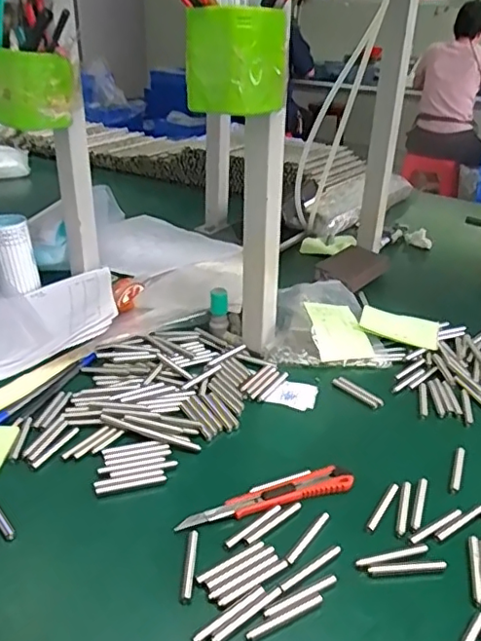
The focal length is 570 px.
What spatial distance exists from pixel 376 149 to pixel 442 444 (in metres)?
0.498

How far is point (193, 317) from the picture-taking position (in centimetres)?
73.6

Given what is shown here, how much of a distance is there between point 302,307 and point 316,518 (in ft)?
1.028

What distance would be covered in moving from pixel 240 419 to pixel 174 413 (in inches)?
2.65

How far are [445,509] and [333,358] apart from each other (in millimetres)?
241

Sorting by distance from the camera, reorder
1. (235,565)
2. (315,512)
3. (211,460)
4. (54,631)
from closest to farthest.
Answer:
(54,631) → (235,565) → (315,512) → (211,460)

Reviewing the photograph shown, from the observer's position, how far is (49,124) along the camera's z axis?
69.3 cm

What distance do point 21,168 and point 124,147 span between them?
0.312 meters

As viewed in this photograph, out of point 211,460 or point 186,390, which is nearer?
point 211,460

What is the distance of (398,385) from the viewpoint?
2.075 ft

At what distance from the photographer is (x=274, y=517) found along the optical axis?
1.505 feet

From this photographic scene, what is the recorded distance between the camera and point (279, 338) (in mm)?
708

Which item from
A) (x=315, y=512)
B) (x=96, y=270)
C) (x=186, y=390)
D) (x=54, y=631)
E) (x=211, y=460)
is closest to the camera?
(x=54, y=631)

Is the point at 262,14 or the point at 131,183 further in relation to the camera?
the point at 131,183

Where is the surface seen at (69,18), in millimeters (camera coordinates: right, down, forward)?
(-188, -332, 638)

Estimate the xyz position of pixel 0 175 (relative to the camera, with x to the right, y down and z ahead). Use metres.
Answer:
(-0.589, -0.355, 1.423)

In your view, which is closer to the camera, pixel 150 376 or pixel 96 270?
pixel 150 376

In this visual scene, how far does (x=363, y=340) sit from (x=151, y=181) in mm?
955

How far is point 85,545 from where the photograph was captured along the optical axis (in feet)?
1.425

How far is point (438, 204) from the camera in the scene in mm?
1260

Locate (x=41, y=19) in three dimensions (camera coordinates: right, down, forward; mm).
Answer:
(-217, -327, 632)

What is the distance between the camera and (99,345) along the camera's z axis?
0.687 metres

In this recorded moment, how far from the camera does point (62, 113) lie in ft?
2.276
